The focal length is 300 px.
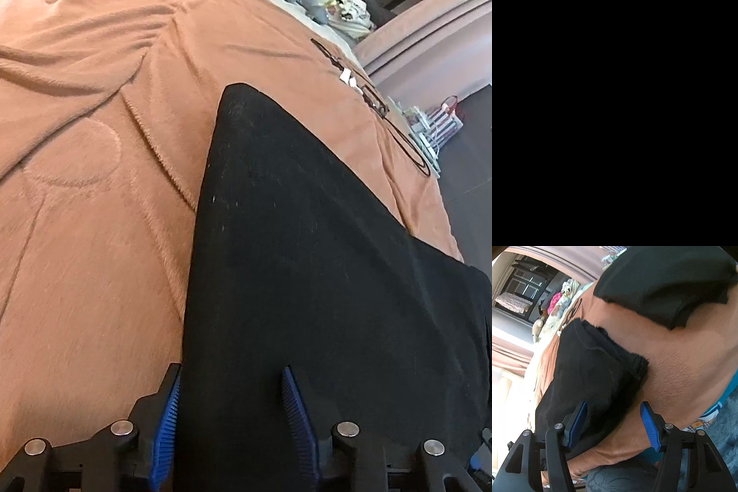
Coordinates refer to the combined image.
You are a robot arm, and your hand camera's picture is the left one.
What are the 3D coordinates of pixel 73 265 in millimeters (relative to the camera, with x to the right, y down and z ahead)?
(-68, 6, 104)

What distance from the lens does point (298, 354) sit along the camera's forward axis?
134 mm

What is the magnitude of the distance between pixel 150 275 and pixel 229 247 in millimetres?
38

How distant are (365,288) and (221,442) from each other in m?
0.139

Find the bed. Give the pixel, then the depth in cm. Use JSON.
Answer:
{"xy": [2, 210], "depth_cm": 9.3}

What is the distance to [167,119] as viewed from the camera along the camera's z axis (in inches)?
6.78

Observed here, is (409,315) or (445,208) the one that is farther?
(445,208)

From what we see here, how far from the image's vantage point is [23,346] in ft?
0.258

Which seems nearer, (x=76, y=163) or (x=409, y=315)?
(x=76, y=163)

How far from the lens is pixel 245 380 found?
112mm

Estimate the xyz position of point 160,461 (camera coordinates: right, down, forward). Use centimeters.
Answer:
(-2.2, 5.5, 6.1)

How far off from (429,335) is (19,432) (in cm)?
28.7

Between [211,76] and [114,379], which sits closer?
[114,379]

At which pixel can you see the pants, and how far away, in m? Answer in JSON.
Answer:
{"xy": [317, 268], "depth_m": 0.168}

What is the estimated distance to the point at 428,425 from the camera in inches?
6.77

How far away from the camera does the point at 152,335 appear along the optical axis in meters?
0.112

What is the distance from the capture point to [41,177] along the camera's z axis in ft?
0.363

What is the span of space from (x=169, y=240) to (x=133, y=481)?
0.340ft

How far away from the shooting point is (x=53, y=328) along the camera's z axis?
0.089 m
